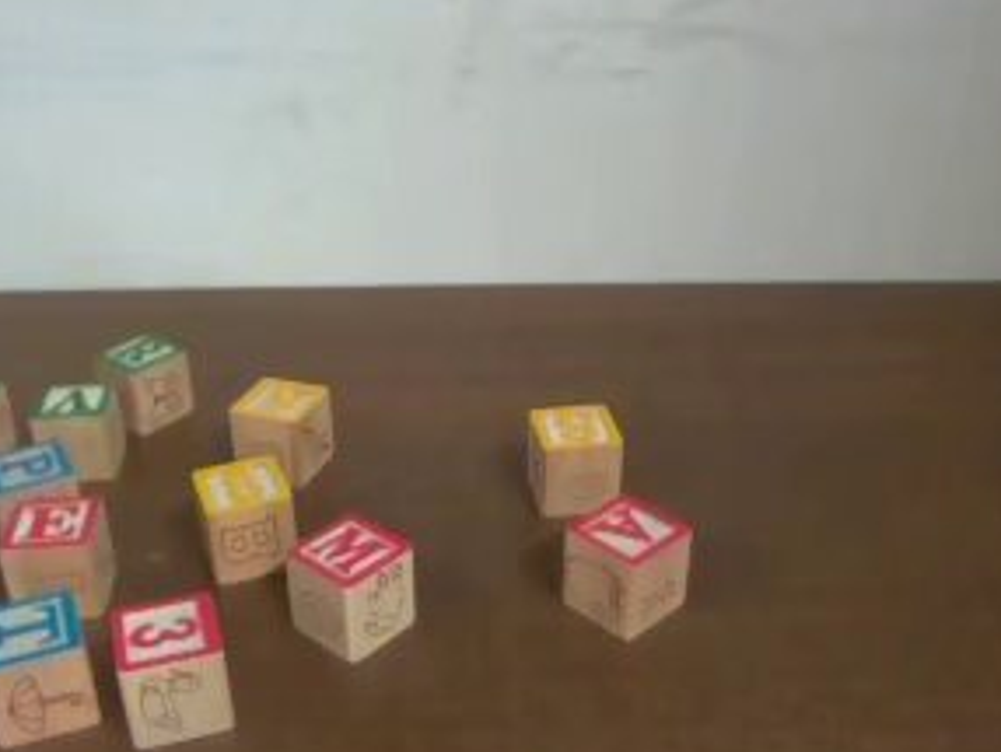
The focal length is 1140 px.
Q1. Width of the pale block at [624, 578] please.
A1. about 4 cm

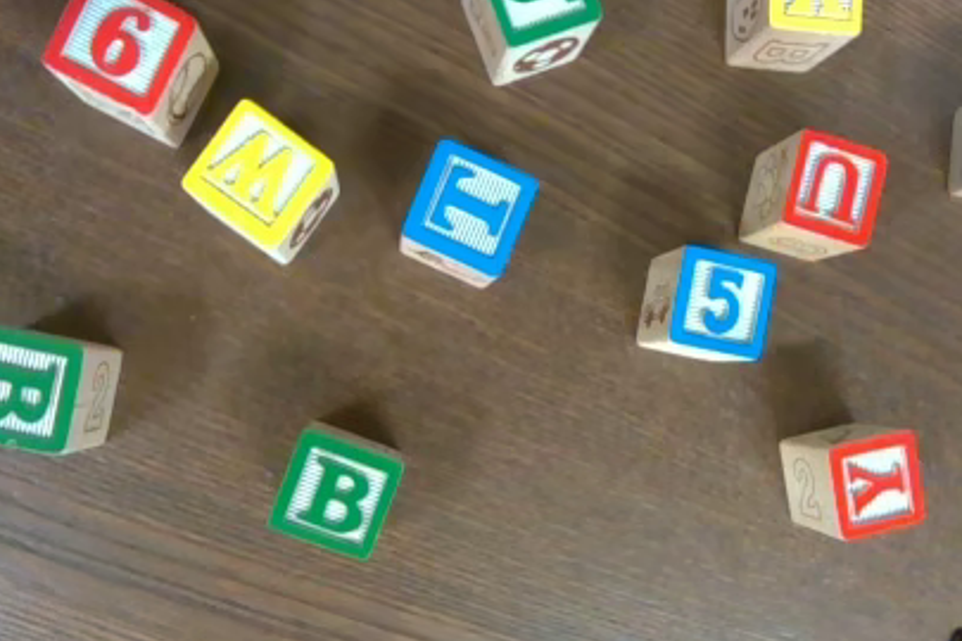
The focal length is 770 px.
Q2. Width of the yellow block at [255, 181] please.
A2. about 3 cm

